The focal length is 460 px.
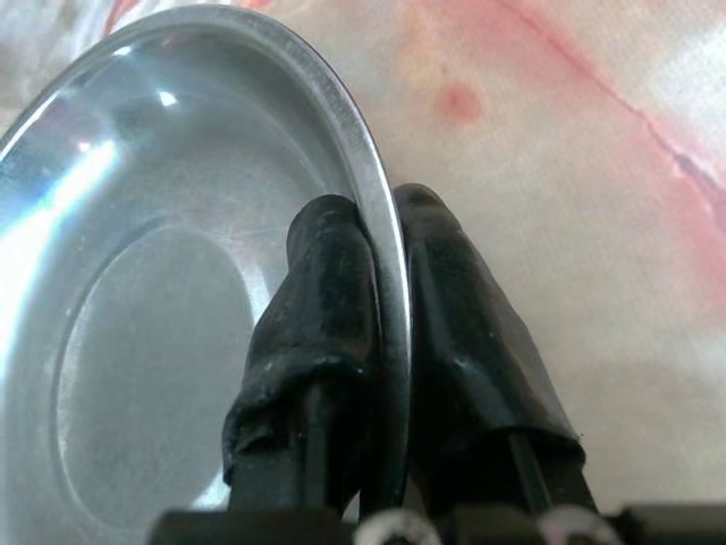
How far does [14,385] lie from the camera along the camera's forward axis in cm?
15.2

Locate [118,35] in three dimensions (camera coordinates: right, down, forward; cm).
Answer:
(-6.9, -6.5, 12.9)

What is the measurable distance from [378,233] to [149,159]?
11.1 centimetres

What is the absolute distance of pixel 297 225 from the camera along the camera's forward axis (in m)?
0.08

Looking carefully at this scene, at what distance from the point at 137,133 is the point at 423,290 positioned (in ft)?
0.41

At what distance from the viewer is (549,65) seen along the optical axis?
103 mm

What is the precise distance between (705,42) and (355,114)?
72mm

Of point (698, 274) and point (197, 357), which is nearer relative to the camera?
point (698, 274)

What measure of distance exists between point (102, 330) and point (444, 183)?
120 millimetres

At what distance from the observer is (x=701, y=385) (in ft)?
0.26

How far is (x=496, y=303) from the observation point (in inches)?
2.38

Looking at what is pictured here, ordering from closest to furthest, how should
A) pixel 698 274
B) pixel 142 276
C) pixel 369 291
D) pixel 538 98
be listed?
pixel 369 291, pixel 698 274, pixel 538 98, pixel 142 276

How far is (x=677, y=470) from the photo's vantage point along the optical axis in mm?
78

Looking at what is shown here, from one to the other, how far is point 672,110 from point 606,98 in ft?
0.04

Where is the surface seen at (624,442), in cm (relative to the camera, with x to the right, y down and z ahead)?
(4.7, 3.2, 8.1)

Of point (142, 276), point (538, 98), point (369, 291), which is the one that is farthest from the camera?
point (142, 276)

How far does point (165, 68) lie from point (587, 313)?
0.12 metres

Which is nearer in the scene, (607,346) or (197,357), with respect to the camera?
(607,346)

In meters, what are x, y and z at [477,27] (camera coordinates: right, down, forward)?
(0.028, -0.059, 0.113)

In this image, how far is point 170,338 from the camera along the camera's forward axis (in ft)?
0.42

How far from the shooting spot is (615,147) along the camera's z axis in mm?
94

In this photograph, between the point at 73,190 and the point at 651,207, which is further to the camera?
the point at 73,190

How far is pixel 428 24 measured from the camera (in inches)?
4.73
